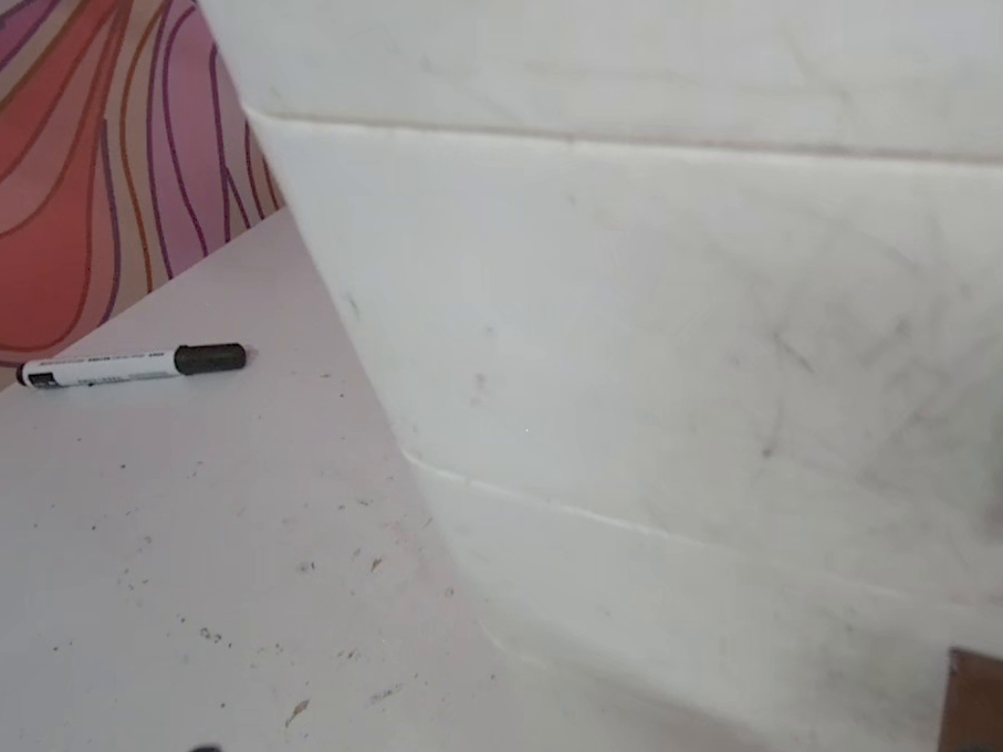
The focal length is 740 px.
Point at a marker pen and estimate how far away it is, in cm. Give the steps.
Position in the image: (177, 361)
Opposite edges: (16, 377), (245, 354)
Apparent size = √((245 - 16)² + (377 - 354)²) = 230 px
True size ≈ 14.4 cm
Distance from the camera = focal length · true size / apparent size = 740 · 14.4 / 230 = 46.3 cm
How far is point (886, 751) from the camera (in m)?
0.169
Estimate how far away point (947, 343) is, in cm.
9.5
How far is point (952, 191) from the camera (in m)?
0.083
